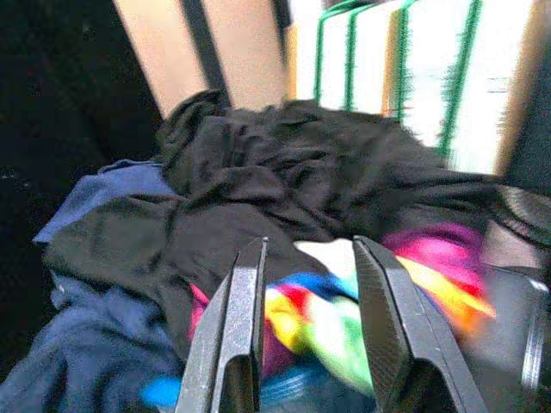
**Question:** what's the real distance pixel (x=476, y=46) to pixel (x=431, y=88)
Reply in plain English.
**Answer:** Close to 4.9 cm.

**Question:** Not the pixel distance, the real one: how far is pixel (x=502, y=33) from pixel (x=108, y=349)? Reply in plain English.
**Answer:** The distance is about 38.7 cm.

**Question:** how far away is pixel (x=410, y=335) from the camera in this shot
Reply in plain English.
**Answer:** Maybe 7.1 cm.

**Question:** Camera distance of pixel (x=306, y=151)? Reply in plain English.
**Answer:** Maybe 29.3 cm.

